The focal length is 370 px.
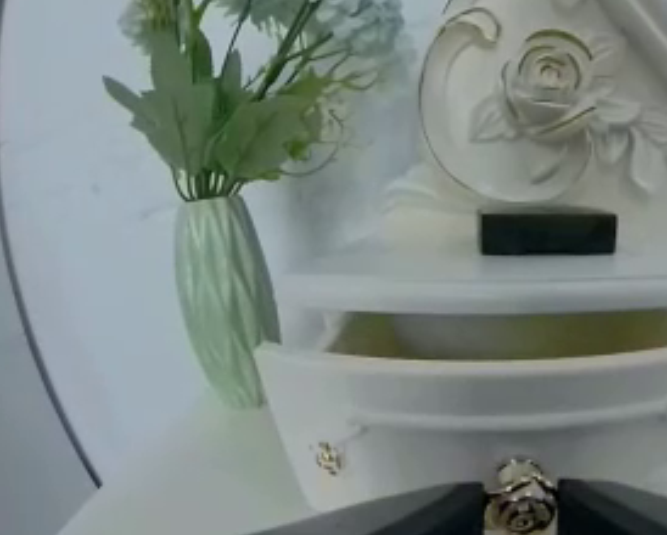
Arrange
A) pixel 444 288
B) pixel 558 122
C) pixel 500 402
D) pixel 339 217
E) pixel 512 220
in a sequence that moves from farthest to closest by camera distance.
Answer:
1. pixel 339 217
2. pixel 558 122
3. pixel 512 220
4. pixel 444 288
5. pixel 500 402

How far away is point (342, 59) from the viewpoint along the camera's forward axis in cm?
18.2

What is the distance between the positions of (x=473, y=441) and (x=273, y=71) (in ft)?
0.617

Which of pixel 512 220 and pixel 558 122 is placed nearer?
pixel 512 220

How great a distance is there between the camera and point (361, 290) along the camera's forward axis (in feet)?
0.440

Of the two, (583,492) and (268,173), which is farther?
(268,173)

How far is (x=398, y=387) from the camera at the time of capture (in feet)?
0.346

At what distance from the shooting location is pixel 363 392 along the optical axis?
0.367 ft

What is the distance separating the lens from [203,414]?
244 mm

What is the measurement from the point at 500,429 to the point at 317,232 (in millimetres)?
242

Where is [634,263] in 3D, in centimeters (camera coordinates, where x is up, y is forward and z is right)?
(0.4, 11.1, 11.6)

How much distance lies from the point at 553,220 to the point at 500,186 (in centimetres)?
9.5

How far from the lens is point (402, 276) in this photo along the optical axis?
5.26 inches

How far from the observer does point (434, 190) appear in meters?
0.244

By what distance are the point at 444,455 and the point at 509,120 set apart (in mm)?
198

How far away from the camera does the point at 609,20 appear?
0.166m

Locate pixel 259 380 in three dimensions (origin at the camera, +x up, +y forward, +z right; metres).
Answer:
(-0.065, 0.226, -0.046)

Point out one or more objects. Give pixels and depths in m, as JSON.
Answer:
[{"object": "drawer", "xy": [512, 404], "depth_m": 0.091}, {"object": "black box", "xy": [548, 234], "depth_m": 0.136}, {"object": "gold knob", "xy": [517, 499], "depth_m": 0.082}, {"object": "vase", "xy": [225, 302], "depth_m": 0.216}]
